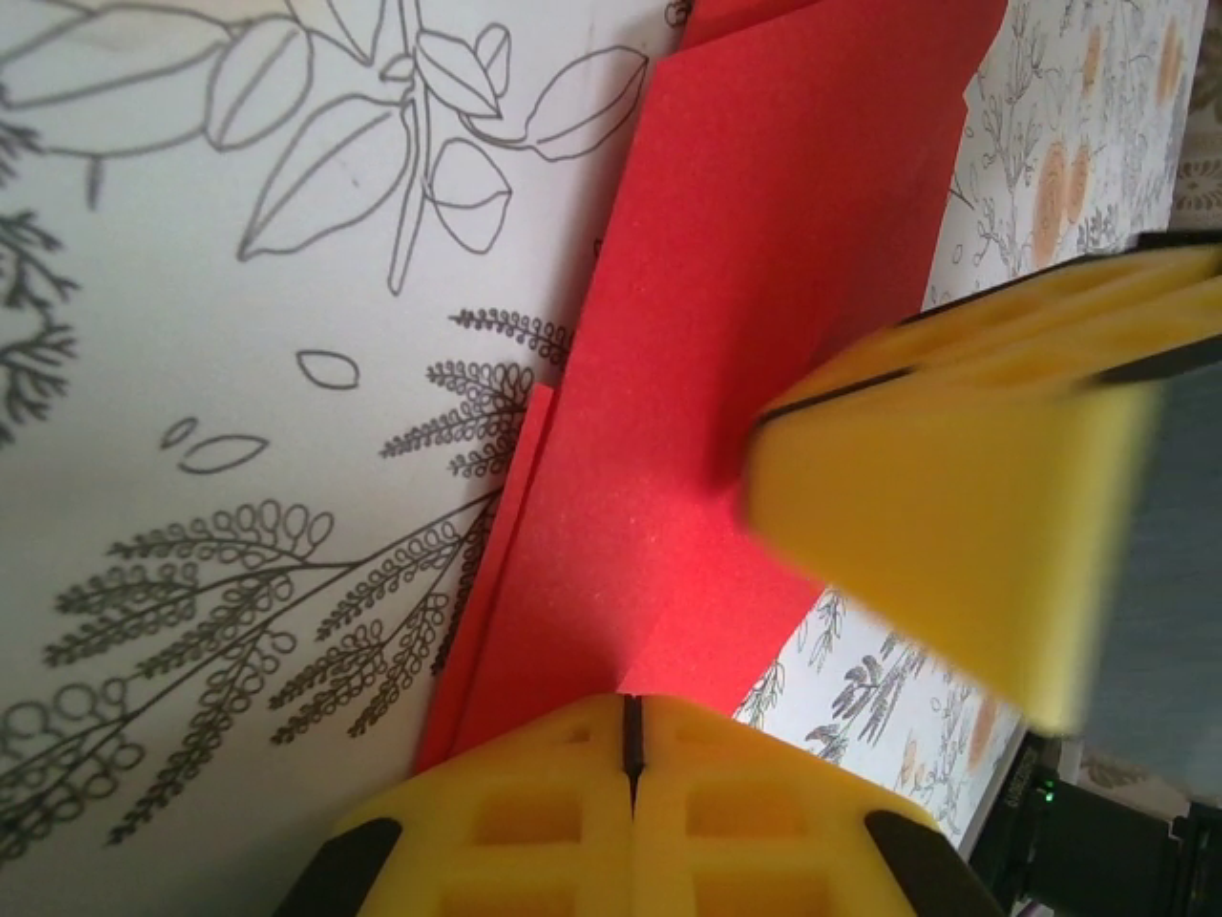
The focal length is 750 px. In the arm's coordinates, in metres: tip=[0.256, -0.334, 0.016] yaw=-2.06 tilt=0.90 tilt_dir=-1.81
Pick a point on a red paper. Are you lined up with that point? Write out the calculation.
Red paper: at (783, 199)
Going straight down, the gripper lands at: (601, 717)
Gap right in the picture ~ 0.029 m
Gap up in the picture ~ 0.064 m
Picture right, in the arm's axes = (cos(yaw), sin(yaw)) = (cos(-2.06), sin(-2.06)) = (-0.470, -0.883)
Picture up, in the arm's axes = (-sin(yaw), cos(yaw)) = (0.883, -0.470)
Move = gap right * picture right + gap up * picture up = 0.029 * (-0.470, -0.883) + 0.064 * (0.883, -0.470) = (0.043, -0.056) m
Goal = tip + move = (0.256, -0.334) + (0.043, -0.056) = (0.299, -0.390) m
Distance to move = sqrt(0.043**2 + (-0.056)**2) = 0.071 m
Lined up (within 0.02 m)? 0.071 >= 0.02, so no
